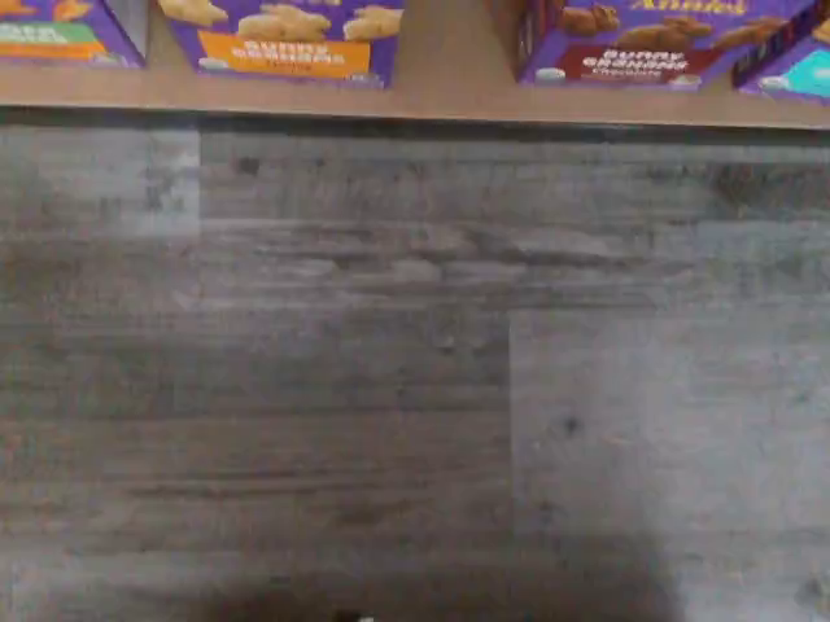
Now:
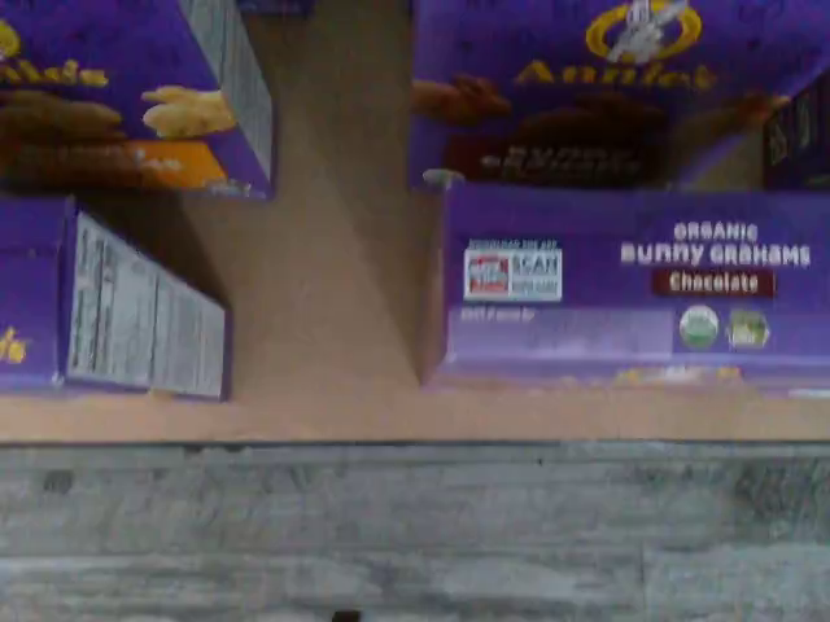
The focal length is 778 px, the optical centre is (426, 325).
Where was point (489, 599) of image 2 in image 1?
[548, 254]
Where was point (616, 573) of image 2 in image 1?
[635, 238]
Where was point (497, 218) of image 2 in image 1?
out of view
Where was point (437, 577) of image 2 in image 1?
[513, 239]
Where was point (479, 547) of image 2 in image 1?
[541, 220]
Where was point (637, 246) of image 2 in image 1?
out of view
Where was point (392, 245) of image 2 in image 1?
out of view
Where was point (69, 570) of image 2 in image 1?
[259, 227]
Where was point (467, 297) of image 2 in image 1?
out of view
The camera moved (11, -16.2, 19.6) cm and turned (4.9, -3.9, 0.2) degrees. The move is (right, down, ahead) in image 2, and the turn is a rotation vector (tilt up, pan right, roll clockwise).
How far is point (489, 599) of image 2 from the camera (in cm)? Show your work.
Same point in image 1: (548, 254)
Lens distortion: small
Without the rotation = (548, 254) rotated by (-4.9, 3.9, -0.2) degrees = (602, 320)
Parallax in y = 320 - 599 = -279 px
Pixels from centre = 320 - 325 = -5 px
Depth = (focal length * move down - pixels from centre * move ahead) / parallax = (778 * (-16.2) - (-5) * 19.6) / (-279) = (-12603.6 - (-98)) / (-279) = -12505.6 / (-279) = 44.8 cm
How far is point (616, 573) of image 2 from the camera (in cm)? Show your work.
Same point in image 1: (635, 238)
Lens distortion: small
Without the rotation = (635, 238) rotated by (-4.9, 3.9, -0.2) degrees = (691, 303)
Parallax in y = 303 - 573 = -270 px
Pixels from centre = 303 - 325 = -22 px
Depth = (focal length * move down - pixels from centre * move ahead) / parallax = (778 * (-16.2) - (-22) * 19.6) / (-270) = (-12603.6 - (-431.2)) / (-270) = -12172.4 / (-270) = 45.1 cm
